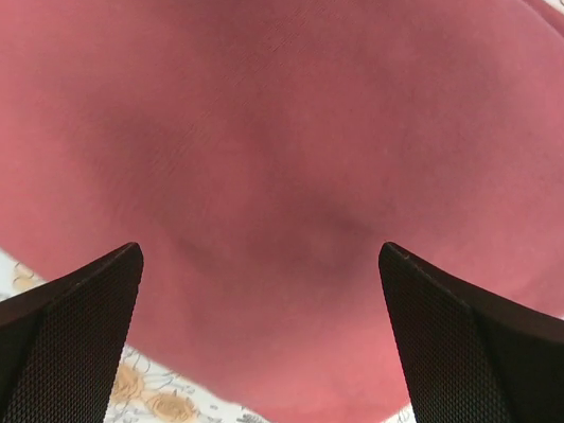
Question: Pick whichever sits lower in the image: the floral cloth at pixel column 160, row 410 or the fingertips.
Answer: The floral cloth at pixel column 160, row 410.

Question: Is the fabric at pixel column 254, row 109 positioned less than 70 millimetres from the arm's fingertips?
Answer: Yes.

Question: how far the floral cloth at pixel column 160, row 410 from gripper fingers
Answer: 17.1 centimetres.

